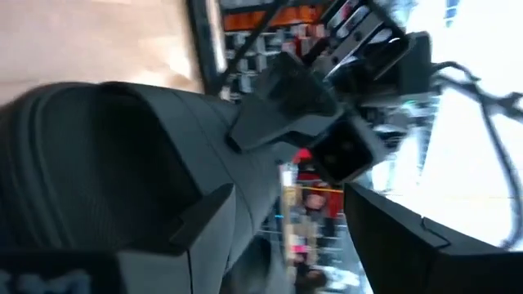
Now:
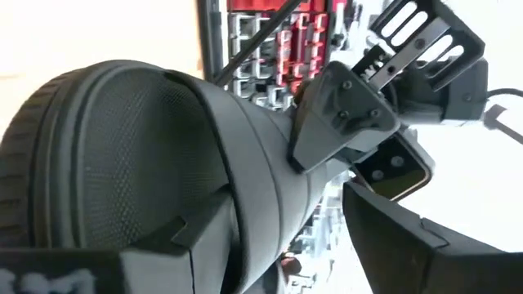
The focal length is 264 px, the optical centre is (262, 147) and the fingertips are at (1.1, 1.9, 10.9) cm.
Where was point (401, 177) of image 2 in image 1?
[351, 160]
